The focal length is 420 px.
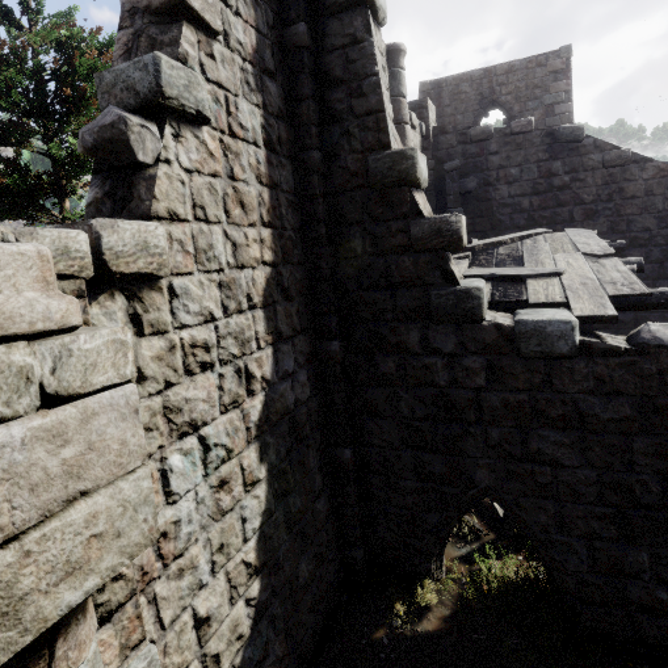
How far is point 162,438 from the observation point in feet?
11.4

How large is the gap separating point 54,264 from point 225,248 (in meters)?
2.03

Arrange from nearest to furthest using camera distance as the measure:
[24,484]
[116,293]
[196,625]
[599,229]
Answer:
1. [24,484]
2. [116,293]
3. [196,625]
4. [599,229]

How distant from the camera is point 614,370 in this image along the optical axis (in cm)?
503

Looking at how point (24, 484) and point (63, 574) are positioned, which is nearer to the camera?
point (24, 484)

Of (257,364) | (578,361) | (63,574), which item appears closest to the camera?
(63,574)

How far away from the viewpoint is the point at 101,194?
348 cm

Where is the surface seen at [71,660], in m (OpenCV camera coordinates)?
(-1.32, 1.64, 2.18)

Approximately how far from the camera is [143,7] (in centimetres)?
375

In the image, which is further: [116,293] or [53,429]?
[116,293]

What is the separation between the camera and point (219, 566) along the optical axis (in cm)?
411

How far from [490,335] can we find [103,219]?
4.55 m

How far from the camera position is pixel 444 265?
554 cm

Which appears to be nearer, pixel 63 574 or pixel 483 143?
pixel 63 574

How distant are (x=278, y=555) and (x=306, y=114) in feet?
18.5

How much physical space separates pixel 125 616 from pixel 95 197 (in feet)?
10.3

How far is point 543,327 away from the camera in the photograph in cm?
516

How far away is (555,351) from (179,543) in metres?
4.56

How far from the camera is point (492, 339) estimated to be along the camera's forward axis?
548 centimetres

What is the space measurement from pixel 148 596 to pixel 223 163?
3.91 metres

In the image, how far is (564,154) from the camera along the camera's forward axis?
12.5 metres

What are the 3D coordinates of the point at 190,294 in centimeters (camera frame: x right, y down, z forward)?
(-131, -36, 378)

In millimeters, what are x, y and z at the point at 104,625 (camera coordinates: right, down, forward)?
(-1415, 1782, 2657)
